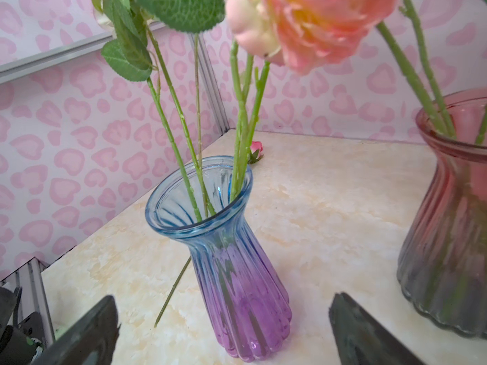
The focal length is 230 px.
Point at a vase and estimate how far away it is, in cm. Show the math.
Pixel: (244, 294)
Endpoints: (189, 163), (248, 361)
Apparent size = sqrt((248 - 189)^2 + (361 - 163)^2) = 207 px
Physical size: about 22.2 cm
Depth = focal length * physical size / apparent size = 230 * 22.2 / 207 = 24.7 cm
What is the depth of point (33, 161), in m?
0.587
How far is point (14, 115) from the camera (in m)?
0.548
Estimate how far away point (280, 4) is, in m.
0.079
